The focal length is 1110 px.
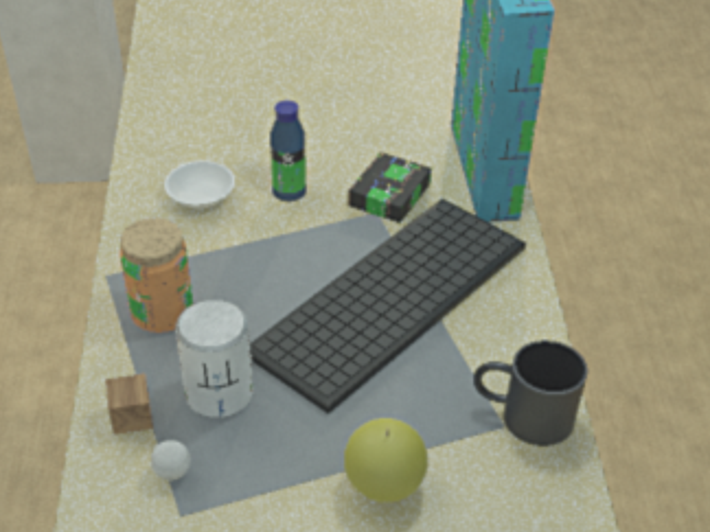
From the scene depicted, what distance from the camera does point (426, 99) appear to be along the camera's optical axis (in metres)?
1.613

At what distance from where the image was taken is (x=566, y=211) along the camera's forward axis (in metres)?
2.912

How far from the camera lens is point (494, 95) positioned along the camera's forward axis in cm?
128.5

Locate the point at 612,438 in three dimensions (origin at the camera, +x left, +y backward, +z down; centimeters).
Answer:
(-54.2, -235.5, 36.6)

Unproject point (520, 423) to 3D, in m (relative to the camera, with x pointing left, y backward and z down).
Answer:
(-0.169, -1.137, 0.162)

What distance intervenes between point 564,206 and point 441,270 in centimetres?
167.2

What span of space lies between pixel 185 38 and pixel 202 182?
0.370 m

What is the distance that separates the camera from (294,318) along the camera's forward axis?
49.43 inches

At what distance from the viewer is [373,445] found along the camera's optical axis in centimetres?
104.9

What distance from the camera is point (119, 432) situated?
1145 millimetres

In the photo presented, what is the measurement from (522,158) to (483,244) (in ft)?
0.362

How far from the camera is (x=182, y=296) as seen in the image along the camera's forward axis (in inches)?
48.65

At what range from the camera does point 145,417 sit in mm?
1138

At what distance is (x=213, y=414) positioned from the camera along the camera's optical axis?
115.8cm

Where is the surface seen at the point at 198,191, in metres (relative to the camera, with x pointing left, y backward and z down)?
(0.205, -1.447, -0.097)

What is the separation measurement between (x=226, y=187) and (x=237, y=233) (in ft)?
0.263
